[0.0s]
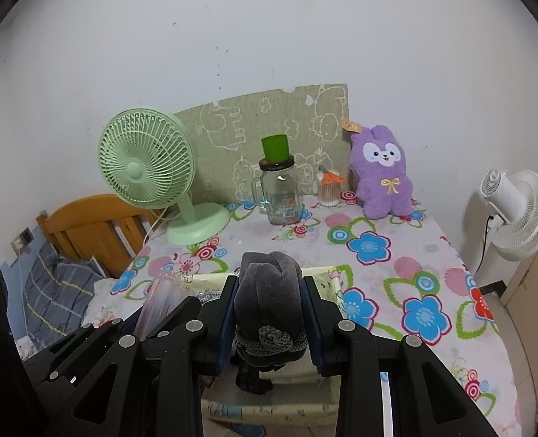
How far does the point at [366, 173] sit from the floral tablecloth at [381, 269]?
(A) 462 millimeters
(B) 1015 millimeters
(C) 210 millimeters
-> C
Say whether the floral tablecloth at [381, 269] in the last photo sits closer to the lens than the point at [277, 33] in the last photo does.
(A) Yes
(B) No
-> A
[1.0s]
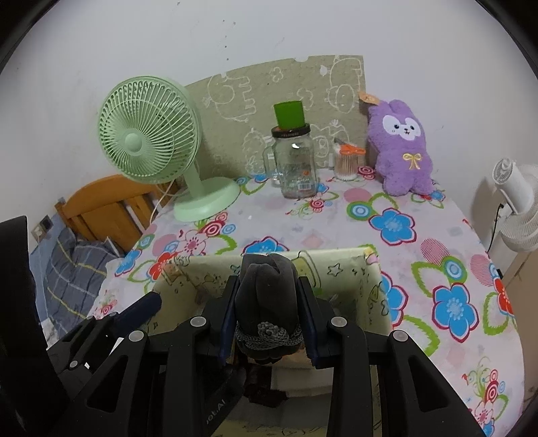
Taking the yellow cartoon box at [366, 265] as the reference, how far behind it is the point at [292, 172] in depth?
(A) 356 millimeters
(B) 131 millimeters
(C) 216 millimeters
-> C
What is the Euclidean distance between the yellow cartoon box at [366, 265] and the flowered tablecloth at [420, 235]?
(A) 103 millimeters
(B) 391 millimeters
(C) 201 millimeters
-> C
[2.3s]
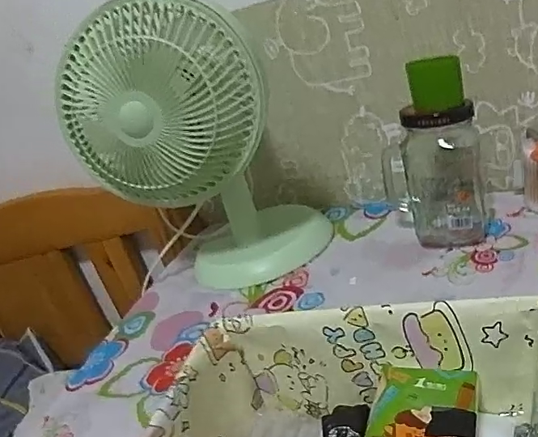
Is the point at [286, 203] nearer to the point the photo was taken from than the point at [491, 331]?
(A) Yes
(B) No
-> B
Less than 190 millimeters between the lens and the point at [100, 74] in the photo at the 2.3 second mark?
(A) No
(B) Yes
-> A
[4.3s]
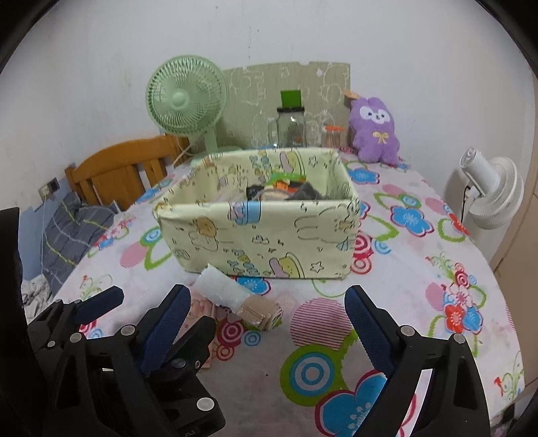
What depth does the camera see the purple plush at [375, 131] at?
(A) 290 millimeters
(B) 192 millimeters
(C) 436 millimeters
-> C
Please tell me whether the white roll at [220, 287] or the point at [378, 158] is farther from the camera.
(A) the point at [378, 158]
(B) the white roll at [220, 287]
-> A
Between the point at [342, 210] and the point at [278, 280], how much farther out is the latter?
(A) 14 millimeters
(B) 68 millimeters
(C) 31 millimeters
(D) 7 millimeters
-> B
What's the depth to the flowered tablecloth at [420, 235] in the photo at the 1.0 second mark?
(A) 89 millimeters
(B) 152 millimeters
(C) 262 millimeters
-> C
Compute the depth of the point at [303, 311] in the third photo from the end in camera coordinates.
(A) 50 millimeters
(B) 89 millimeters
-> B
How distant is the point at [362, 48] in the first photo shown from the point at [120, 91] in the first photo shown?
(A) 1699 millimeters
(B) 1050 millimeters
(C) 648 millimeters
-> C
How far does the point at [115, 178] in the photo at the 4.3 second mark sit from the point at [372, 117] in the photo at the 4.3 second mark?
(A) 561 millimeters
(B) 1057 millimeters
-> B
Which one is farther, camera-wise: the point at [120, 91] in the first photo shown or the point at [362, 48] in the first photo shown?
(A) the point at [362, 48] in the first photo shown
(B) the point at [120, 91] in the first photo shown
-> B
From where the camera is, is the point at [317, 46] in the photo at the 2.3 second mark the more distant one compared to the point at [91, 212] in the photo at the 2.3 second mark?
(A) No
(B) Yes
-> A
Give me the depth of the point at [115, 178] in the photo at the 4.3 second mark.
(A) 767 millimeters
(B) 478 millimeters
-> A
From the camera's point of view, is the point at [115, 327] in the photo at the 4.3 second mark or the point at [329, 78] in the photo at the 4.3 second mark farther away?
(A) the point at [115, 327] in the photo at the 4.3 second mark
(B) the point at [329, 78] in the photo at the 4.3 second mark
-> B
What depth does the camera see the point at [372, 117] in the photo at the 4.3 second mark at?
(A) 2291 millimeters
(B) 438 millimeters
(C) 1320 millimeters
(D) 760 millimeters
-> B
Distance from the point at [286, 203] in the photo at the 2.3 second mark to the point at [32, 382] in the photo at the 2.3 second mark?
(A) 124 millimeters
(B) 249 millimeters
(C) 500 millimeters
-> C
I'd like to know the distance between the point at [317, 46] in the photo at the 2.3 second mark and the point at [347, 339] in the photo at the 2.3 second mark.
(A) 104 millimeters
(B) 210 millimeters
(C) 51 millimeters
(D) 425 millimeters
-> D
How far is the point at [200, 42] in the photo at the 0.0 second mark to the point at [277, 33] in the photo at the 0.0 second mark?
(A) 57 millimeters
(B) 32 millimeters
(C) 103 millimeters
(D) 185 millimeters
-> D
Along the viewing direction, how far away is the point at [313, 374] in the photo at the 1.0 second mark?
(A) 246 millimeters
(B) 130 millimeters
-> B
